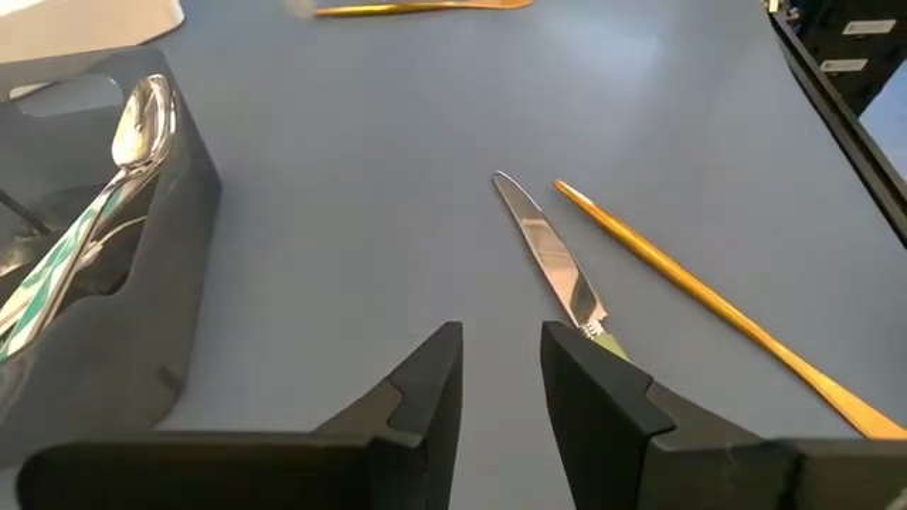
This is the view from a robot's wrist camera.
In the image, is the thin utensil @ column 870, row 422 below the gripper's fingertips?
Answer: yes
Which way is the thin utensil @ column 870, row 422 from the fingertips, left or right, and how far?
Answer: right: 160 millimetres
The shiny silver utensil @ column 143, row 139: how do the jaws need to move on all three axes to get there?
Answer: left: 168 millimetres, up: 34 millimetres and forward: 138 millimetres
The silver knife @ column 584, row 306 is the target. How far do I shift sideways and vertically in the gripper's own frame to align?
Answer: right: 52 millimetres and down: 43 millimetres
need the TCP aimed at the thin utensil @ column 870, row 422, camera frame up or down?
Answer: down
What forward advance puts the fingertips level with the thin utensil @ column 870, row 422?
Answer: about 57 millimetres
